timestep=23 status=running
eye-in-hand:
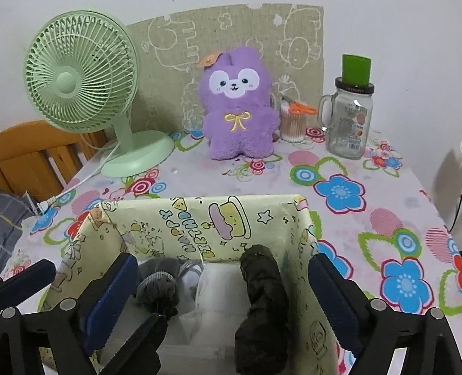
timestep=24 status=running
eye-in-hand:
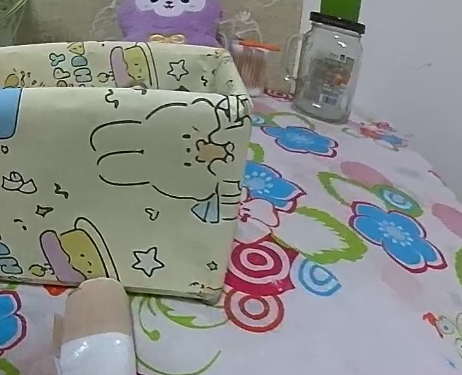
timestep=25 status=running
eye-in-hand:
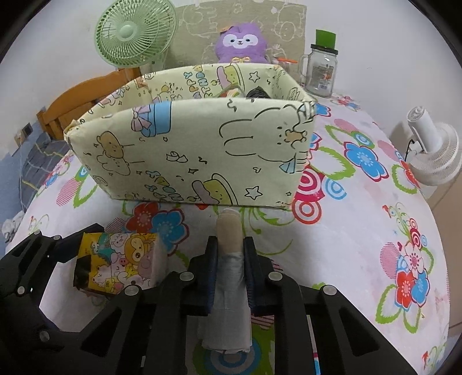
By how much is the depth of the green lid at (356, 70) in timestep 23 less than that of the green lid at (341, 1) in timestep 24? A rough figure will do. 15 cm
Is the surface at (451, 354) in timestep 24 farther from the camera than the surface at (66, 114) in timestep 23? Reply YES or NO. NO
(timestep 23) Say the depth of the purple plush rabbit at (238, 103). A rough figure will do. 38 cm
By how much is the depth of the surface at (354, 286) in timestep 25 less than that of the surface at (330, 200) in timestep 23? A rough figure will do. 21 cm
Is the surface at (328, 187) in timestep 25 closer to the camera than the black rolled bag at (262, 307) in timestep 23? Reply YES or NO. NO
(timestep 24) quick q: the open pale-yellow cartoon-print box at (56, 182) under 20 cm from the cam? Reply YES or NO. YES
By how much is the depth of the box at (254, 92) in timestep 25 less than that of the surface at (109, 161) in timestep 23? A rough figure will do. 26 cm
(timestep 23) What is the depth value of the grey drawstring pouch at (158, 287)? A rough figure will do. 18 cm
